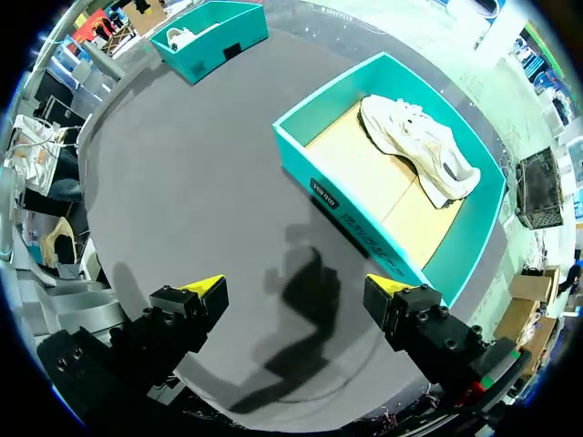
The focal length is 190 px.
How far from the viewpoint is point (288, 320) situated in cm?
33.0

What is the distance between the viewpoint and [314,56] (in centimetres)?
42.4

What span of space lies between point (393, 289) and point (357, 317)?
301mm

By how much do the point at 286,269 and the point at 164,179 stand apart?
353mm

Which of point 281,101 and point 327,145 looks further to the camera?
point 281,101

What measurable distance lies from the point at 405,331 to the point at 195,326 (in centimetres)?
9.5

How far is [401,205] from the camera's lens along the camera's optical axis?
34.4 cm

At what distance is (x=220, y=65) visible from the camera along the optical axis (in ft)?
1.432

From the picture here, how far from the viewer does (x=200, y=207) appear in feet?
1.217

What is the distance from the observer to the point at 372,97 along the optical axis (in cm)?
31.4

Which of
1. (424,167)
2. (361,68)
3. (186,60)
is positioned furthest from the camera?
(186,60)

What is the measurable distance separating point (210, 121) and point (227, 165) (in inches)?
5.37

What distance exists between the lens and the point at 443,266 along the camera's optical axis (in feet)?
0.878

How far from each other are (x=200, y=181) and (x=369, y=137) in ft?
1.221

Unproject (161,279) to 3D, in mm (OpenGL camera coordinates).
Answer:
(-312, -163, -351)

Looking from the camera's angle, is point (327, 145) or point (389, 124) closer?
point (389, 124)

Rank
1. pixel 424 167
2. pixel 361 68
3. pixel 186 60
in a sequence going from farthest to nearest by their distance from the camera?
pixel 186 60, pixel 424 167, pixel 361 68

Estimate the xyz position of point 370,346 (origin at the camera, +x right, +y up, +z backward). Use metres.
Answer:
(0.159, -0.290, -0.310)

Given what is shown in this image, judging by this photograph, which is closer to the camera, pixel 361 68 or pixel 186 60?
pixel 361 68

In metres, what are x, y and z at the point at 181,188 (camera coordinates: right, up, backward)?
(-0.255, 0.048, -0.380)

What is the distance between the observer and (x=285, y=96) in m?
0.402

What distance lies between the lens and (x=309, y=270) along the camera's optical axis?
0.343 meters

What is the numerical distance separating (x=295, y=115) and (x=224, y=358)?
1.635 feet
